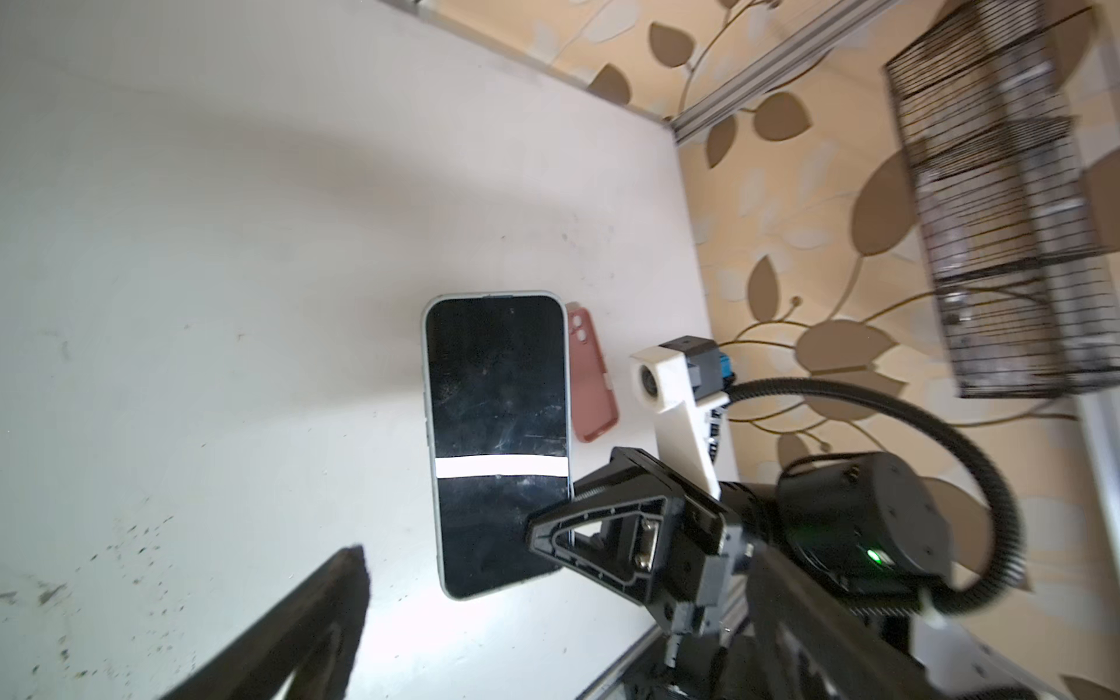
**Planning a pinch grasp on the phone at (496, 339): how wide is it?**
I'd estimate 7.5 centimeters.

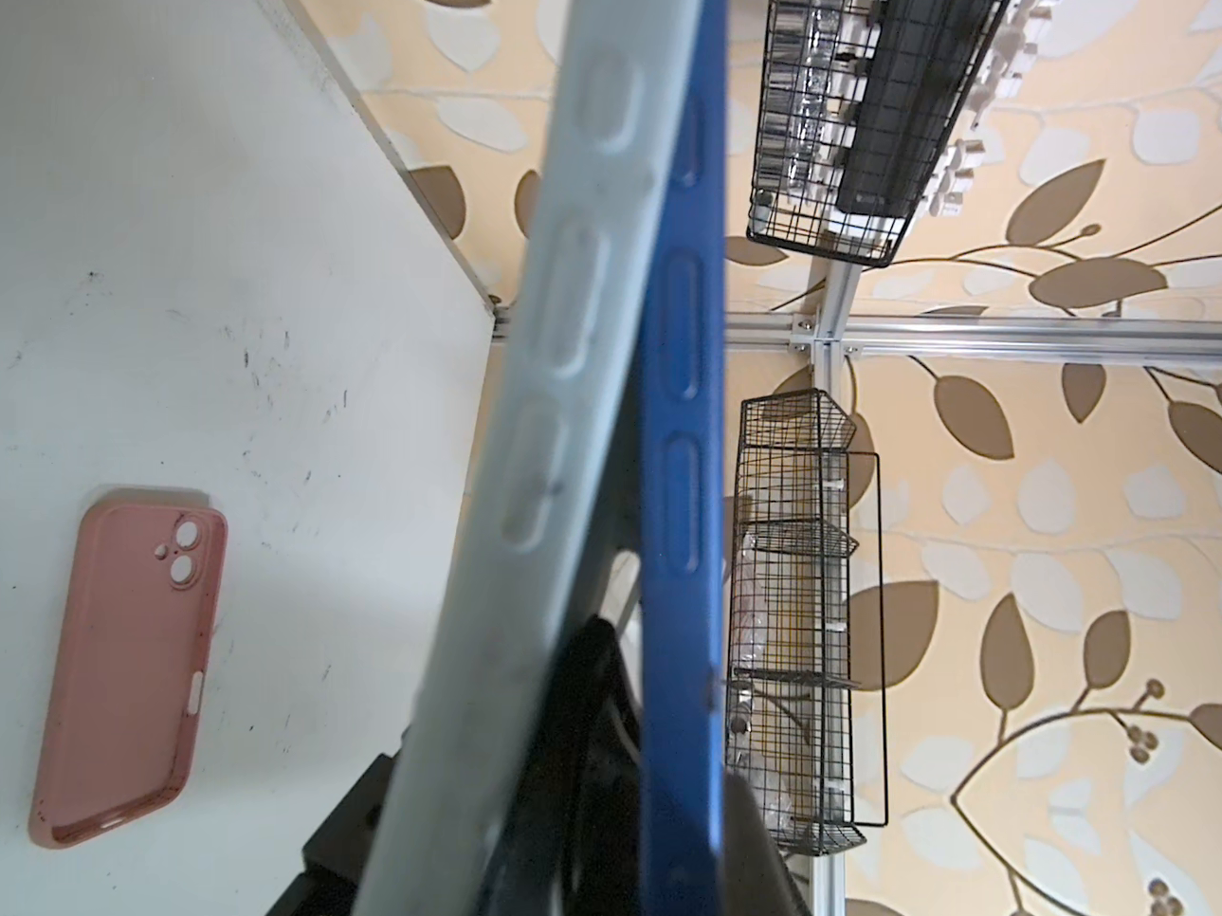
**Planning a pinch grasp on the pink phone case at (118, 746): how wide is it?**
I'd estimate 7.6 centimeters.

